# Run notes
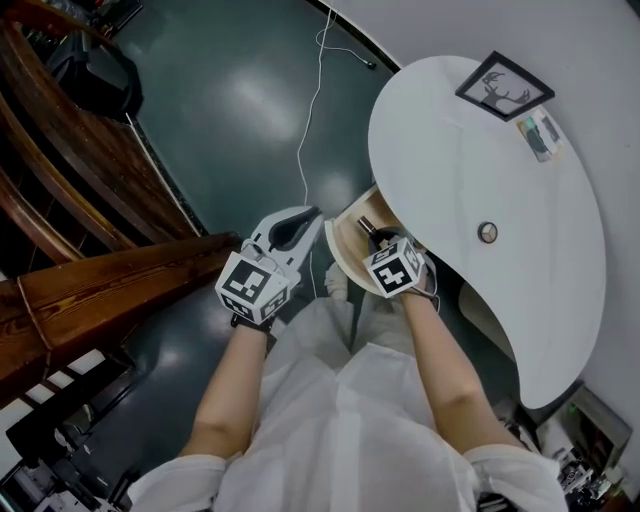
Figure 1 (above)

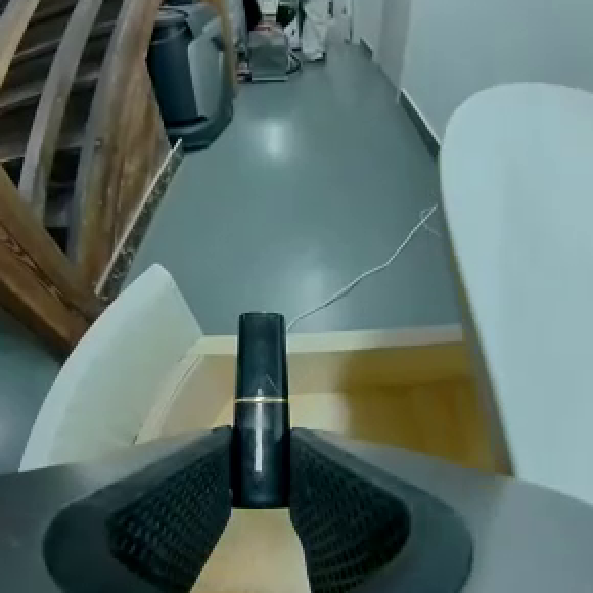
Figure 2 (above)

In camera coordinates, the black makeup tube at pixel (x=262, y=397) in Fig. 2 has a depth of 11.5 cm.
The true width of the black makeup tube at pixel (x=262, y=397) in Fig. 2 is 2.1 cm.
